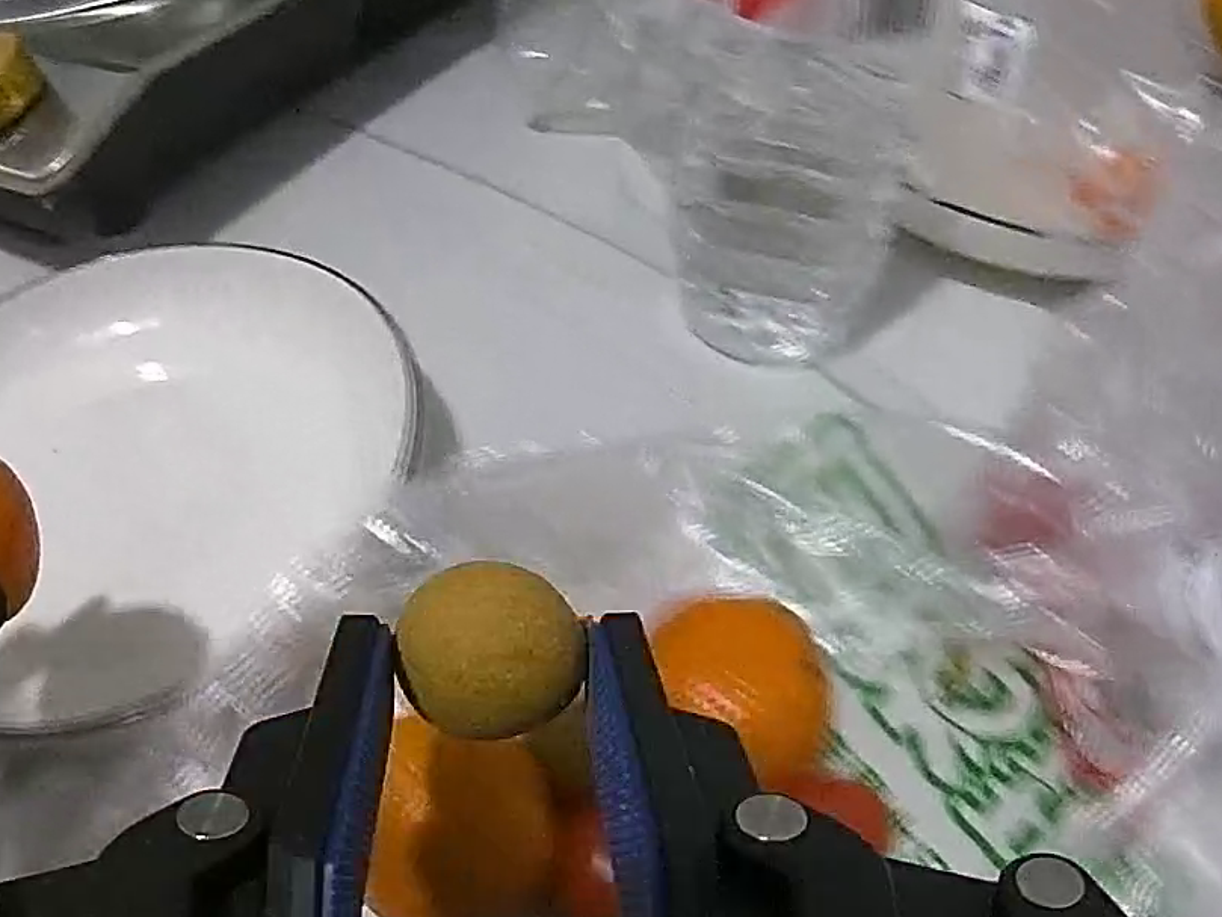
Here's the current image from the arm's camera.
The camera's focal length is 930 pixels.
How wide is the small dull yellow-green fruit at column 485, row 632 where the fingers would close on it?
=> 2.4 centimeters.
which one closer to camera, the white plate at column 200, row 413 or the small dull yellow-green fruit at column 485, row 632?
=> The small dull yellow-green fruit.
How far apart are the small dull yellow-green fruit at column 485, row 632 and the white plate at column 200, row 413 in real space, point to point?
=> 18.1 centimeters.
